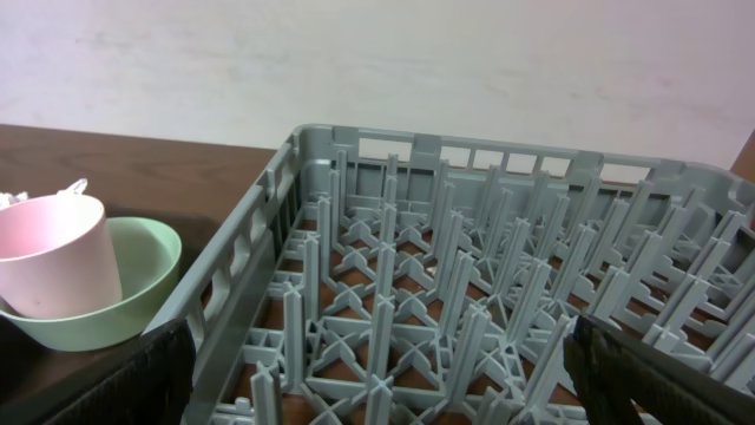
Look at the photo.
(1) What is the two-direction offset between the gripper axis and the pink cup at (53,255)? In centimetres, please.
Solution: Left by 19.7cm; down by 5.0cm
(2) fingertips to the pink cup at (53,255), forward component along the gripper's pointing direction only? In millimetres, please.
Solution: 126mm
